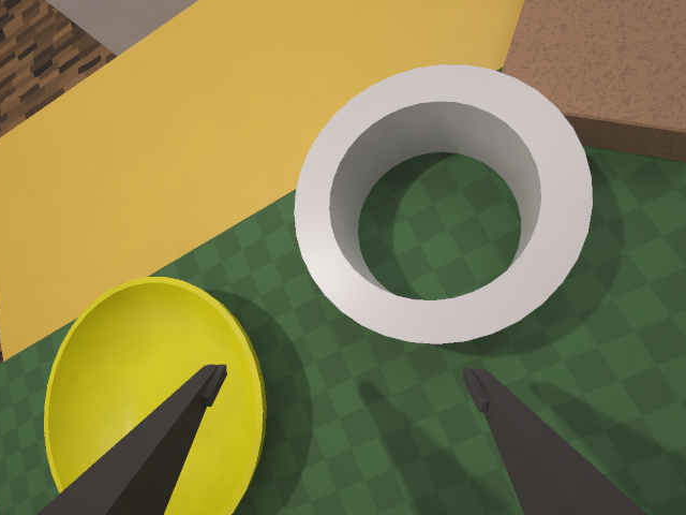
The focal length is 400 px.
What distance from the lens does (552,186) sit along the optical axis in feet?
0.455

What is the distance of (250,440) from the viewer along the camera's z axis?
7.48 inches

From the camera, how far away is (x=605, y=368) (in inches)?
6.60

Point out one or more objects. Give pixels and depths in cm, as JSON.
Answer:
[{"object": "bowl", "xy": [140, 372], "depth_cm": 22.4}, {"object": "box", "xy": [638, 69], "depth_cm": 15.9}]

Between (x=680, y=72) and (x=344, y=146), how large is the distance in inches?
5.02

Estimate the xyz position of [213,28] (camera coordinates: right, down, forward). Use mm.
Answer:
(-84, -147, 254)

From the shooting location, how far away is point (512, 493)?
16.9cm

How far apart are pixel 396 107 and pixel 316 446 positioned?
0.520ft

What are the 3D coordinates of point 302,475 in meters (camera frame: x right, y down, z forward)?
(-0.020, 0.106, 0.194)

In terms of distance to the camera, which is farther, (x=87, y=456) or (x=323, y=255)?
(x=87, y=456)

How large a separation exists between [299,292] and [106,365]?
0.119 meters

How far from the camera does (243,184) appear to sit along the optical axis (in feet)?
0.753

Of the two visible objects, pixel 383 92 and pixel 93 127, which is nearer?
pixel 383 92

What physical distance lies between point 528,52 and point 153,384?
0.810 feet

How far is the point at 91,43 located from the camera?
145.8cm

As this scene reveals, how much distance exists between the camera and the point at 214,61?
0.249 m

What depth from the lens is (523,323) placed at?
178 millimetres
